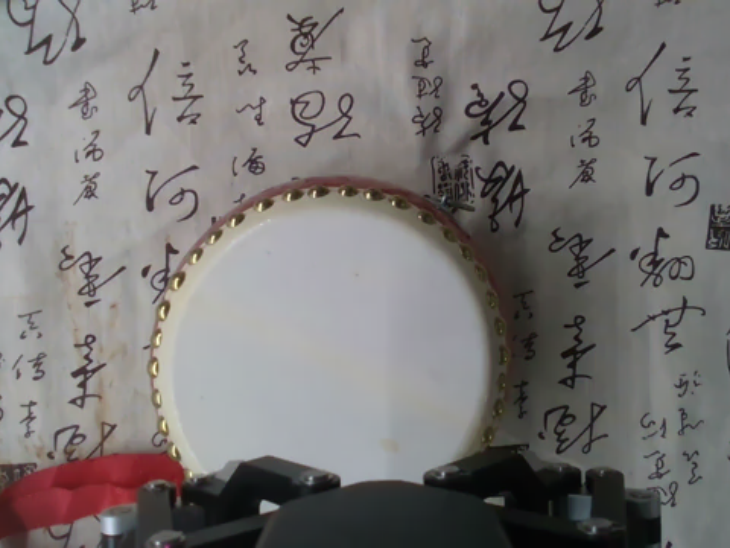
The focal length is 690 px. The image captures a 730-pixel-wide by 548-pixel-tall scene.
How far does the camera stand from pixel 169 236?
1.346 ft

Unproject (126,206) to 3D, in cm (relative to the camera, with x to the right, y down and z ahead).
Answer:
(-13.9, -4.0, 41.0)

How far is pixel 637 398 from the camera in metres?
0.408

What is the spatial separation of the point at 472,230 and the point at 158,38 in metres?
0.212

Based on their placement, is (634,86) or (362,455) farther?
(634,86)

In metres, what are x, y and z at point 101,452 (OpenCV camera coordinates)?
(-0.155, 0.105, 0.414)

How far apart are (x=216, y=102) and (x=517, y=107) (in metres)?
0.177

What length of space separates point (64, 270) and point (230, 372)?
17.0cm

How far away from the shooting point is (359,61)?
0.397 metres

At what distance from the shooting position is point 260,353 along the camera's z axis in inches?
11.73

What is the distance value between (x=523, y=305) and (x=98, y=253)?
0.254 metres

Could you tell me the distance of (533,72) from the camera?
397 mm

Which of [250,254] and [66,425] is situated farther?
[66,425]

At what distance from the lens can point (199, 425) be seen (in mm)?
300

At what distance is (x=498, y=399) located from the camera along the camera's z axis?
0.999ft

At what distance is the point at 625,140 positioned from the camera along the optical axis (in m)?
0.400

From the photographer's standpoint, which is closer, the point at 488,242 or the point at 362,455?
the point at 362,455

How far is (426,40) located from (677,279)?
8.06 inches

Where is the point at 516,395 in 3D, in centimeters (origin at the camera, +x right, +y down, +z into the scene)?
(9.1, 7.3, 40.9)

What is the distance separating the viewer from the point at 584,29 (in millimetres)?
393

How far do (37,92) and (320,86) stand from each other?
0.164 m
